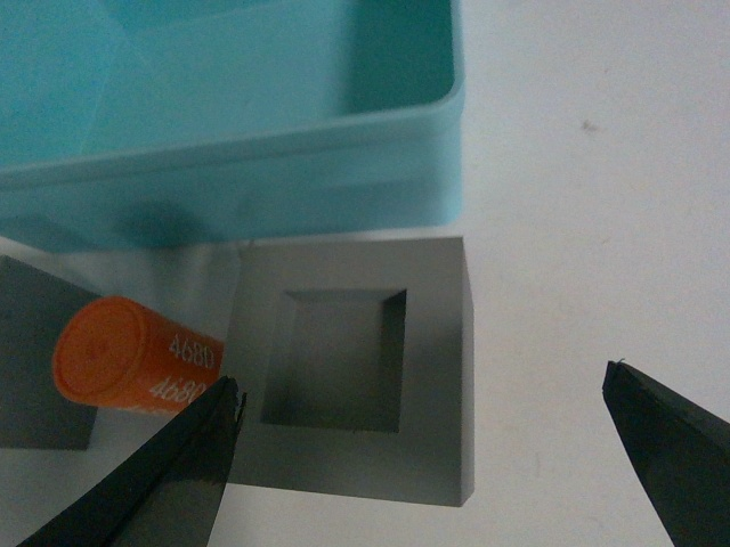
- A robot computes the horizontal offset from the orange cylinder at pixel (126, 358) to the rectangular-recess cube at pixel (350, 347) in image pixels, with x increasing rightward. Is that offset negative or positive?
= positive
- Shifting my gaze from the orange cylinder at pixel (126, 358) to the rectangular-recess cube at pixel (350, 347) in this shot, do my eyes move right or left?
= right
